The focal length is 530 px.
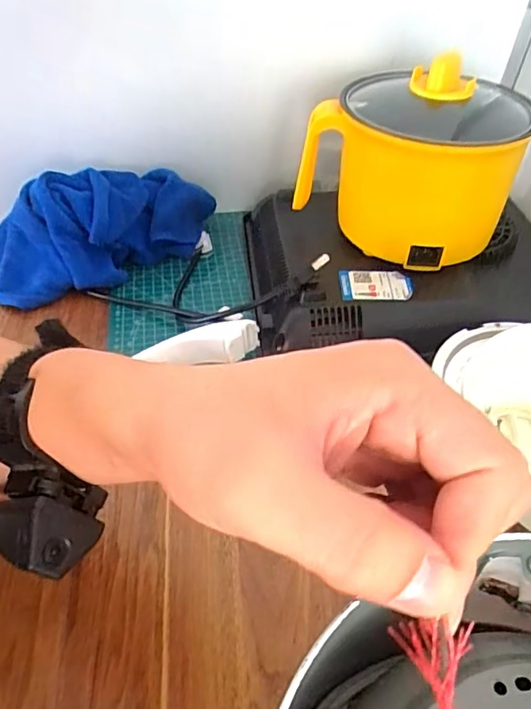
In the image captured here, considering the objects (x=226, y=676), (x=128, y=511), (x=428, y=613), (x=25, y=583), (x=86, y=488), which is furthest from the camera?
(x=128, y=511)

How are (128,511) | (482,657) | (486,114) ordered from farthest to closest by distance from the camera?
1. (486,114)
2. (128,511)
3. (482,657)

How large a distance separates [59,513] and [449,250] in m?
0.40

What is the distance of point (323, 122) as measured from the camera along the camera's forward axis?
0.48 metres

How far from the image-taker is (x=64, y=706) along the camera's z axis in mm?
291

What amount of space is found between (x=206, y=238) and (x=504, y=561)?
492mm

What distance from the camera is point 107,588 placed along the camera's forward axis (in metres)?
0.34

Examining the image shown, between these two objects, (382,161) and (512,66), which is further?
(512,66)

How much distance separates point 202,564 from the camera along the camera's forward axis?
34.9 centimetres

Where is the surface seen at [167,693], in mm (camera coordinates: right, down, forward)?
(-56, 195, 294)

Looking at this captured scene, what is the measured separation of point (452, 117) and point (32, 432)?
45.9cm

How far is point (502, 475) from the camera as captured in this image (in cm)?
13.5

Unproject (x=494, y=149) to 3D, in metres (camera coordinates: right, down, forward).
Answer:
(0.182, -0.162, 0.424)

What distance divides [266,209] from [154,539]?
398mm

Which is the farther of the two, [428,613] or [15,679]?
[15,679]

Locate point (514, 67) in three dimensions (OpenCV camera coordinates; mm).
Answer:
(276, -315, 596)

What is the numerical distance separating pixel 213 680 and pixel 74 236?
0.43 meters

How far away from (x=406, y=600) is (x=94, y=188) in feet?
1.76

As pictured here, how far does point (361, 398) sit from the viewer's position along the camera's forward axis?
0.15 m

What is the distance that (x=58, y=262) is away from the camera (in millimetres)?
565

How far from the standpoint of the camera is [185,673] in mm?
300

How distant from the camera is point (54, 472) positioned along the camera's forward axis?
0.24 m
